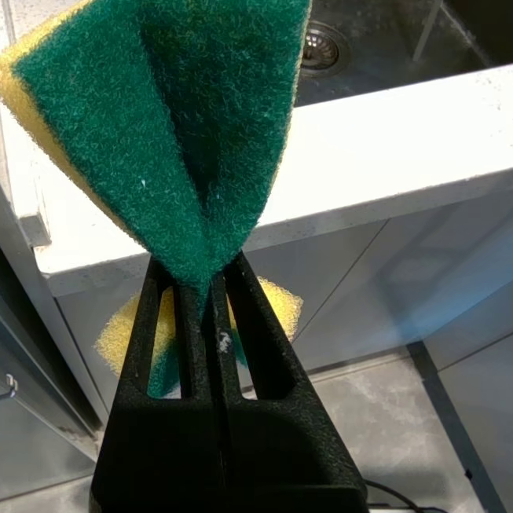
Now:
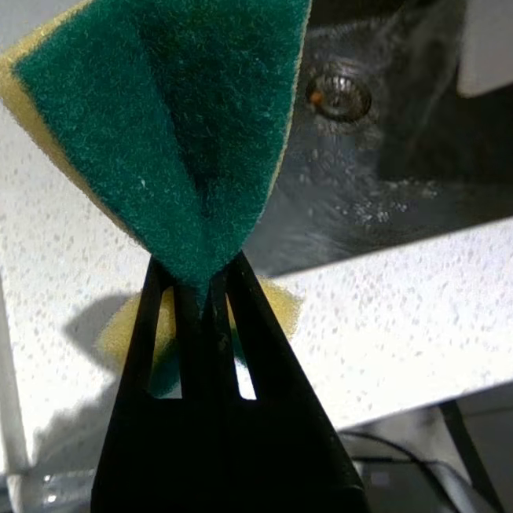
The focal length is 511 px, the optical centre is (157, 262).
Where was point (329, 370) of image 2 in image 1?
[292, 178]
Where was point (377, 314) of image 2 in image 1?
[330, 141]
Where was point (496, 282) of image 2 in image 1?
[425, 121]
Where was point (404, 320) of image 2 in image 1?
[352, 145]
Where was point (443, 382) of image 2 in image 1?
[382, 186]
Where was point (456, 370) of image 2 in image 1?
[393, 178]
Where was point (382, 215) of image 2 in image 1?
hidden
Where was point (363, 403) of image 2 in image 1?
[319, 199]
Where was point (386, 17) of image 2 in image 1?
out of view
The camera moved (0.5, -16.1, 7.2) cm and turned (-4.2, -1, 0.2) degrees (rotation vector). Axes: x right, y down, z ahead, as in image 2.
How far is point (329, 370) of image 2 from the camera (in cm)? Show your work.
Match in image 1: (292, 178)
Lens distortion: small
With the camera's turn undone = (292, 178) rotated by (4.2, 1, -0.2) degrees = (303, 138)
Disparity in y = 138 - 370 = -232 px
Pixels from centre = 138 - 262 = -124 px
Depth = (focal length · move down - pixels from centre · move ahead) / disparity = (511 · (-16.1) - (-124) · 7.2) / (-232) = (-8227.1 - (-892.8)) / (-232) = -7334.3 / (-232) = 31.6 cm
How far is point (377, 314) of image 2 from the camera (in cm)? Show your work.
Match in image 1: (330, 141)
Lens distortion: small
With the camera's turn undone = (330, 141) rotated by (4.2, 1, -0.2) degrees = (343, 99)
Disparity in y = 99 - 314 = -215 px
Pixels from centre = 99 - 262 = -163 px
Depth = (focal length · move down - pixels from centre · move ahead) / disparity = (511 · (-16.1) - (-163) · 7.2) / (-215) = (-8227.1 - (-1173.6)) / (-215) = -7053.5 / (-215) = 32.8 cm
